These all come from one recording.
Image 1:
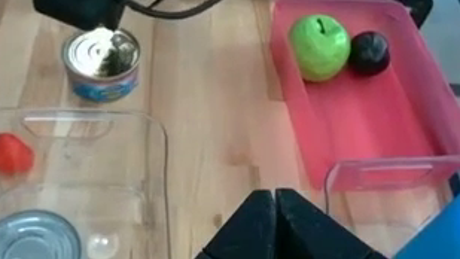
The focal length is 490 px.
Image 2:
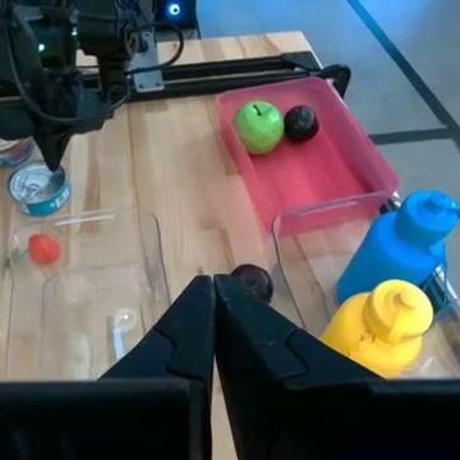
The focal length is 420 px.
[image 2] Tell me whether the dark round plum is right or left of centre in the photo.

right

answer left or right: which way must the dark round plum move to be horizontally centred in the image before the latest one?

left

